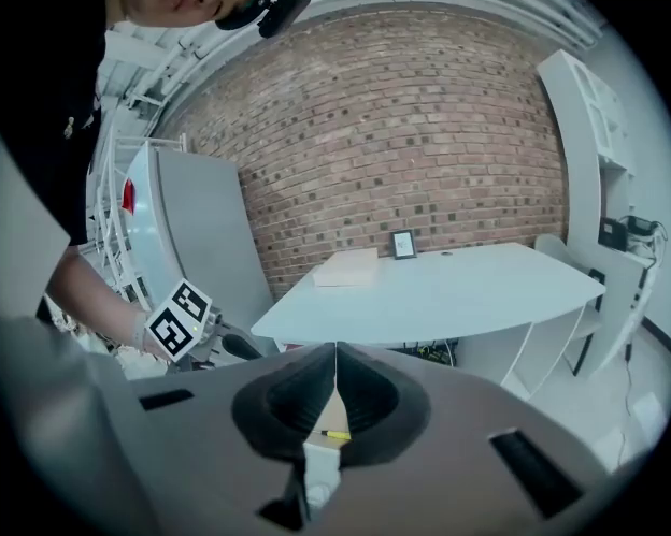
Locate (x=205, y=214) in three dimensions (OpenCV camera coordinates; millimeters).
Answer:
(-604, -249, 624)

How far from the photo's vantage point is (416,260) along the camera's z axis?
0.72 m

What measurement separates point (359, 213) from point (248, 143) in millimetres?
826

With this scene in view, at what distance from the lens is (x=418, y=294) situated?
45.7 centimetres

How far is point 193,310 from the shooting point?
0.17m

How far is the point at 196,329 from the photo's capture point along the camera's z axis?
15.7cm

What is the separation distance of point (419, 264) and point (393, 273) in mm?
137

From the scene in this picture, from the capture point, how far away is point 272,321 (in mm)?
484

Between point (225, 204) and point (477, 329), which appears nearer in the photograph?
point (477, 329)

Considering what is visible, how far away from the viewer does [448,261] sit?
62.7cm

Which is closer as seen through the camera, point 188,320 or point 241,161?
point 188,320

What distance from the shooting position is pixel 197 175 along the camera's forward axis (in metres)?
0.56

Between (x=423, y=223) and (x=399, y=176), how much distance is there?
267 mm

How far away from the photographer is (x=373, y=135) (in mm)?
665

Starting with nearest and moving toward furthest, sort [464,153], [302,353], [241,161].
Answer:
[302,353] → [464,153] → [241,161]

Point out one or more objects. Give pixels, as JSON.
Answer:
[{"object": "screwdriver", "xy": [338, 435]}]

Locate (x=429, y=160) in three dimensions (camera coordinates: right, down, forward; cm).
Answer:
(46.1, -52.6, 64.7)

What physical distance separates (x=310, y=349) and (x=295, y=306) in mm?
479
